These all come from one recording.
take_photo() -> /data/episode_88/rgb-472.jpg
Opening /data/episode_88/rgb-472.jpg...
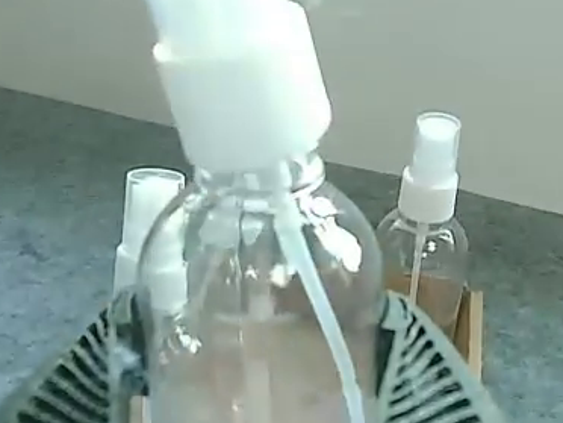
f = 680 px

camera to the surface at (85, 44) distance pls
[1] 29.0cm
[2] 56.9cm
2

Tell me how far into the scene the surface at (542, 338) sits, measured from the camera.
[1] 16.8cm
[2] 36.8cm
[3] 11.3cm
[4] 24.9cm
2

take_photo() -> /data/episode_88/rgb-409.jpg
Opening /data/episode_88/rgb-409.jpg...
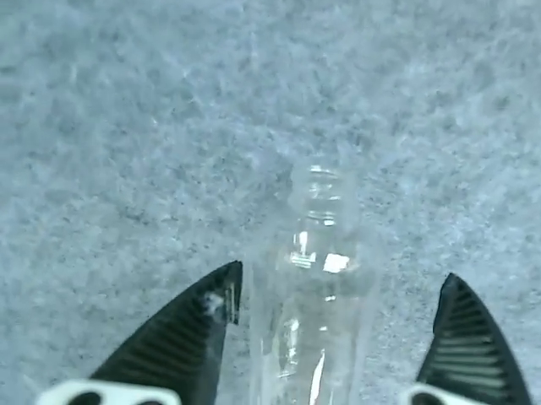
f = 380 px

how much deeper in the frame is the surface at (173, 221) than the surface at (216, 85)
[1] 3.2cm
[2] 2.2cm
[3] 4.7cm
2

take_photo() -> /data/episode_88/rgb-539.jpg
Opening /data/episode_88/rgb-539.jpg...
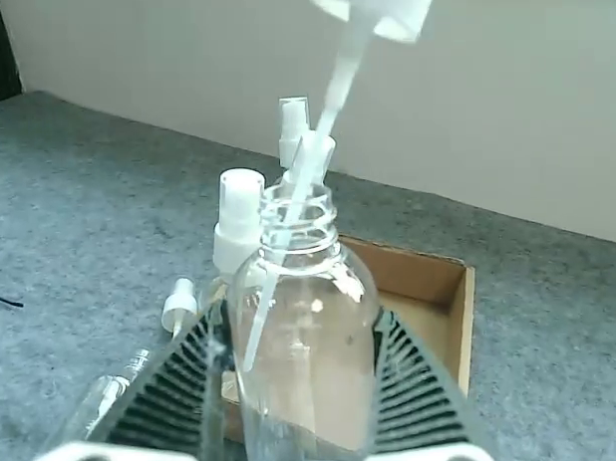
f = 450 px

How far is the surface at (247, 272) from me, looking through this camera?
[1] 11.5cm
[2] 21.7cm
1

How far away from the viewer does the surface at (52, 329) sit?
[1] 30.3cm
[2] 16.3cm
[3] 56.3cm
1

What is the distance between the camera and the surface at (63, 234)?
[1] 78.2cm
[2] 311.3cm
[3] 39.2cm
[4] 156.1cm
3

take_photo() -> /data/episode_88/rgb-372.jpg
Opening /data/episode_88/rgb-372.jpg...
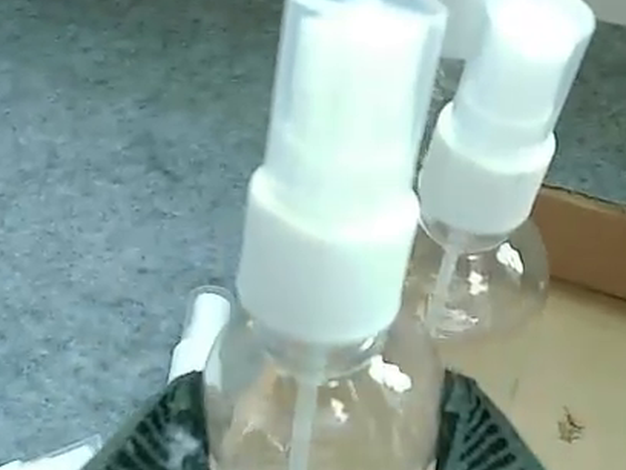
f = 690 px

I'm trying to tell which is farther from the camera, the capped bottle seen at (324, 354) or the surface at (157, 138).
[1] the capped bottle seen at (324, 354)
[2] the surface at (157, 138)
2

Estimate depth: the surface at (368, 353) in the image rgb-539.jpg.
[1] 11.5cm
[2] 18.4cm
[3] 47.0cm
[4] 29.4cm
1

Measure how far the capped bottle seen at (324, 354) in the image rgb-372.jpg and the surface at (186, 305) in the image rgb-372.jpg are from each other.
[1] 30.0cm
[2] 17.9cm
2

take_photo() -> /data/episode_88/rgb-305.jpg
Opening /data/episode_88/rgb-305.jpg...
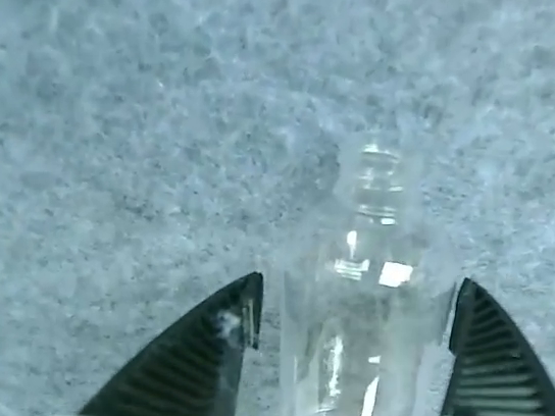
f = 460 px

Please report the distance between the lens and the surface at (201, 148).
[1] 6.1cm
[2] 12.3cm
2

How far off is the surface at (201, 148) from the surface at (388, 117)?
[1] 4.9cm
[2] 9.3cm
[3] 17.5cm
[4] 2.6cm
1

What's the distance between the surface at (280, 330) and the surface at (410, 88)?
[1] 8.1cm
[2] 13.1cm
1

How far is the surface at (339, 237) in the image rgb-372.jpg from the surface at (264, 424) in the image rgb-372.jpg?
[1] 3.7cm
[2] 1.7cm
1

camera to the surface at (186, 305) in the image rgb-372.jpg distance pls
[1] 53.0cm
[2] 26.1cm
2

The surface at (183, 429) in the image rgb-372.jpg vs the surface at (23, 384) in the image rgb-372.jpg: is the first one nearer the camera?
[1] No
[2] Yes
2

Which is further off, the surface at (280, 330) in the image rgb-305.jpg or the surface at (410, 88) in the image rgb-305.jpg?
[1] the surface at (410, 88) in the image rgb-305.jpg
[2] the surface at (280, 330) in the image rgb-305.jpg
2

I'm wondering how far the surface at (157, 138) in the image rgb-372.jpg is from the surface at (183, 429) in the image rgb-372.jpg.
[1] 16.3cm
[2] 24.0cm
2

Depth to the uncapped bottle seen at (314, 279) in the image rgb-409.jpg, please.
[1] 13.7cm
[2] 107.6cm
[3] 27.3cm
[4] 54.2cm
1

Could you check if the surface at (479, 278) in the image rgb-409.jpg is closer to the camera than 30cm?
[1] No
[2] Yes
2

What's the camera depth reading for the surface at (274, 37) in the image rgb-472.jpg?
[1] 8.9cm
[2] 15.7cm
1

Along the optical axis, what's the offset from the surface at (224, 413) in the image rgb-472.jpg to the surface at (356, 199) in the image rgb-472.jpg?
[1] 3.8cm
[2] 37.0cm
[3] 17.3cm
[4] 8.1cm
2

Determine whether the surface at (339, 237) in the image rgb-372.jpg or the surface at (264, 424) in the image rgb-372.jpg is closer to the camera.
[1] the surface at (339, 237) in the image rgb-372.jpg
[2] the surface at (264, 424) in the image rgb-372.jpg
1

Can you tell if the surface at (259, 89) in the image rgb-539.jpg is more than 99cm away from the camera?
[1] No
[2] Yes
1

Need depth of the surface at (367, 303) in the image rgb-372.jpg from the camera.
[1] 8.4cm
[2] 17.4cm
1

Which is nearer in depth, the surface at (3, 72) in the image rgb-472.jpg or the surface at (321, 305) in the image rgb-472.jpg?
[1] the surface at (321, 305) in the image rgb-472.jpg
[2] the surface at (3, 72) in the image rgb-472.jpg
1

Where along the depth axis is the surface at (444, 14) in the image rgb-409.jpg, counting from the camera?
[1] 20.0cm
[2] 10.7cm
2

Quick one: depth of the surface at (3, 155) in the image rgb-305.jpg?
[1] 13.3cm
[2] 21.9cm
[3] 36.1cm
1

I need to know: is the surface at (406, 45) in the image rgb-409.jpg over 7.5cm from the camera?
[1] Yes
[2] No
1

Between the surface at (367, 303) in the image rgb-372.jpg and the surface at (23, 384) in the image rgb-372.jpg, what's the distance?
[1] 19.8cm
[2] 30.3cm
1

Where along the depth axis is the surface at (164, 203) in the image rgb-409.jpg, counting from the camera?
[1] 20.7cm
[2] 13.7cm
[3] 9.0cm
2

